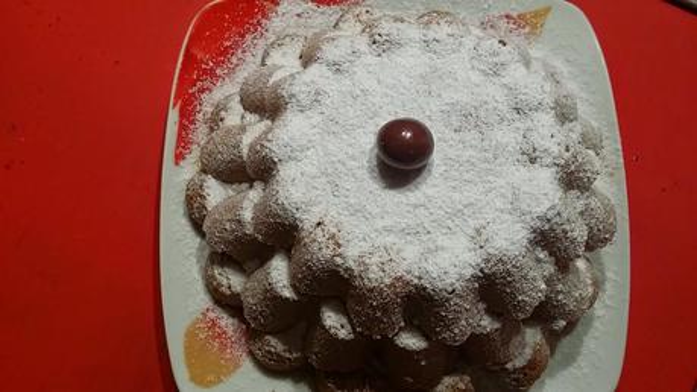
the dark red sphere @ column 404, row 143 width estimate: 2.4cm
